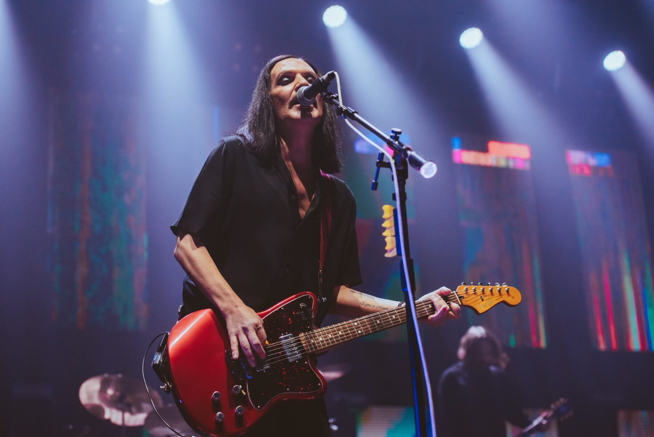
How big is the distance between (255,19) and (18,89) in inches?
110

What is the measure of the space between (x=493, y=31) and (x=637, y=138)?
282 cm

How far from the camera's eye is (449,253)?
662cm

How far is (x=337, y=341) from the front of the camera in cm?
237

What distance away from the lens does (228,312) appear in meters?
2.14

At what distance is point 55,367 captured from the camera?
5.00 meters

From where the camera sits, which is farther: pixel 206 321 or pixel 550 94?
pixel 550 94

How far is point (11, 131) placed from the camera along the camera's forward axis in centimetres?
542

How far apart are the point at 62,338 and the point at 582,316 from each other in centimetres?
626

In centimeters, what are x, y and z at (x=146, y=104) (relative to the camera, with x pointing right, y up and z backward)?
(-211, 134, -594)

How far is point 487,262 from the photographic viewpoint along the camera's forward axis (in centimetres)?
664

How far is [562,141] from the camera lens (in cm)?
749

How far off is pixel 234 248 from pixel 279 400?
0.71 m

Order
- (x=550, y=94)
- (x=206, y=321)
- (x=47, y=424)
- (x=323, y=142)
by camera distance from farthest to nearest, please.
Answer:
(x=550, y=94) → (x=47, y=424) → (x=323, y=142) → (x=206, y=321)

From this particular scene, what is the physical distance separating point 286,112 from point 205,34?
421 centimetres

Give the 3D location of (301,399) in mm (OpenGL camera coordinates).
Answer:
(-111, -775, -2176)

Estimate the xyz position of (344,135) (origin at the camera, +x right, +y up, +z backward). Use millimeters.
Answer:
(231, 1091, -6645)

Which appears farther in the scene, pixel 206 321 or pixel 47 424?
pixel 47 424

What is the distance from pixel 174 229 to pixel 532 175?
617 cm

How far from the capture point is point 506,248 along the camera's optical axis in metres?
6.76

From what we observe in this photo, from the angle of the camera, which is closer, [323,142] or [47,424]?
[323,142]

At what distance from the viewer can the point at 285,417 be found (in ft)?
7.18

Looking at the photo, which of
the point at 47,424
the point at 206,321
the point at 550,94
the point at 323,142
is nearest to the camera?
the point at 206,321
